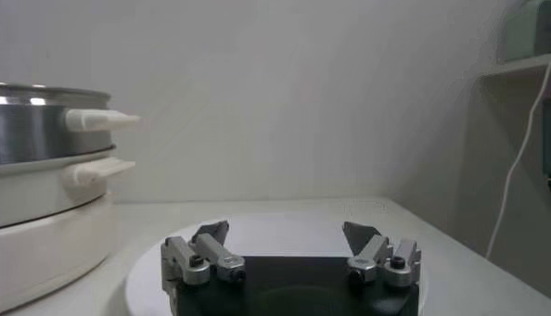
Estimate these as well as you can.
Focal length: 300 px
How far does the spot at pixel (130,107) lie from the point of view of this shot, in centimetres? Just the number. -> 65.8
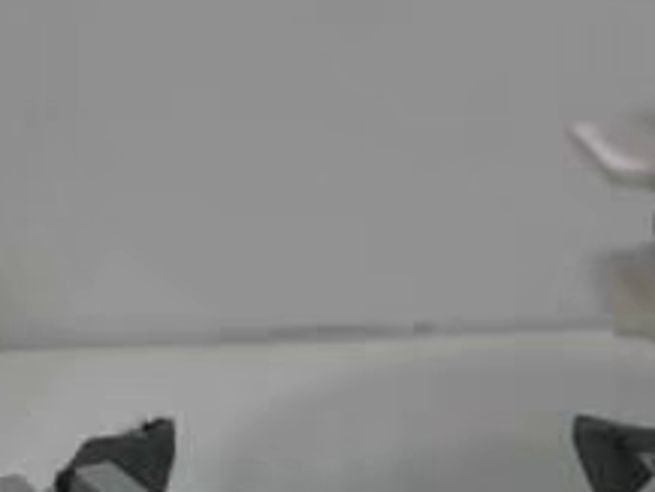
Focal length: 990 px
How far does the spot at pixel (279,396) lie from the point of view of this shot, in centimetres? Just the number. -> 62.2
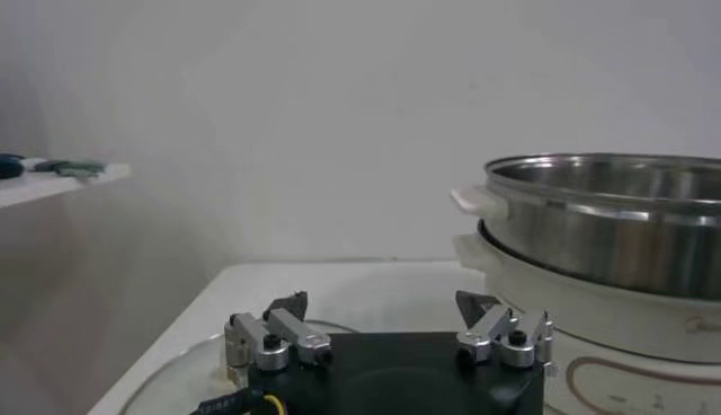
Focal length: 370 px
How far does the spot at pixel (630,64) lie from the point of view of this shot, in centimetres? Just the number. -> 63.2
